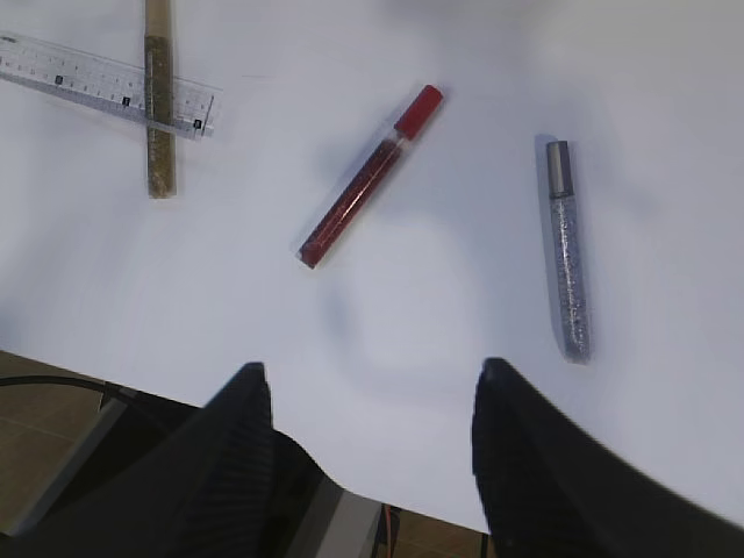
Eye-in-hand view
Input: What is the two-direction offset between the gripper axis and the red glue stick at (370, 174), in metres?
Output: Right: 0.005 m and down: 0.023 m.
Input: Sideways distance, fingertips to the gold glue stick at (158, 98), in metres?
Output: Left: 0.123 m.
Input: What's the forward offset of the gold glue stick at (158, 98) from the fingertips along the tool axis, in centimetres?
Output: 26.4 cm.
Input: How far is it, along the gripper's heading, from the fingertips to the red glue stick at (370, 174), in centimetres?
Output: 23.0 cm.
